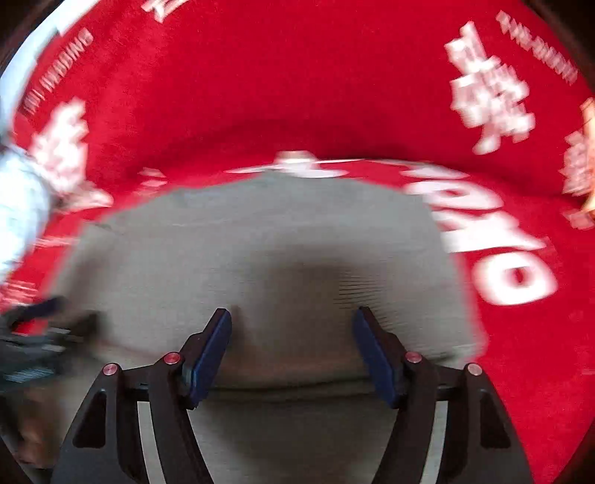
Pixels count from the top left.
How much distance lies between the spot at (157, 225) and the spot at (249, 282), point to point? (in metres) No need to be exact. 0.15
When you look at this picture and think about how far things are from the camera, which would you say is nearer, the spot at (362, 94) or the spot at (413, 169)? spot at (362, 94)
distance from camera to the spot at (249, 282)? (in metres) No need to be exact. 0.16
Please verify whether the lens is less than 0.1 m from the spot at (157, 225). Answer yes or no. No.
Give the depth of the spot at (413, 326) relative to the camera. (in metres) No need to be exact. 0.12
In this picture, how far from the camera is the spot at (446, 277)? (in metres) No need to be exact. 0.13
